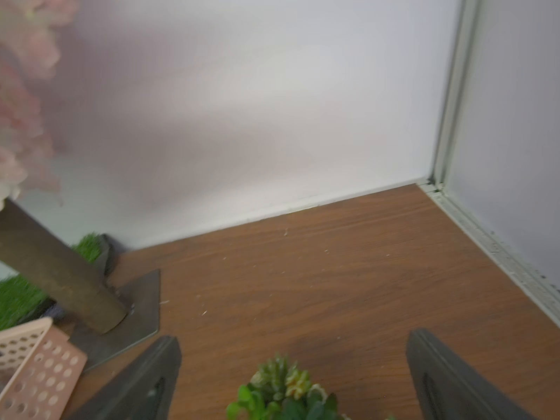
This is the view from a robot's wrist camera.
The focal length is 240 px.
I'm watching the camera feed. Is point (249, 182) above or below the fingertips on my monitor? above
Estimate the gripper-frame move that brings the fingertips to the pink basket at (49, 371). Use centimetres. 30.2cm left / 21.9cm down / 12.0cm forward
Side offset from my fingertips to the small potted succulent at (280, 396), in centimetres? 0.3cm left
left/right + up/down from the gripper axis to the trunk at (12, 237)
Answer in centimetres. 33.1cm left / 6.6cm down
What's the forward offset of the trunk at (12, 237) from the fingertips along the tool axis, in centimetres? ~17.7cm
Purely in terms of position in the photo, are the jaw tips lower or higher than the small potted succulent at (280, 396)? higher
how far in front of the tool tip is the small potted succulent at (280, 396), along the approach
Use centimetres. ~6.6cm
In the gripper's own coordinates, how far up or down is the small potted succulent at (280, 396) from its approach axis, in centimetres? 16.1cm down
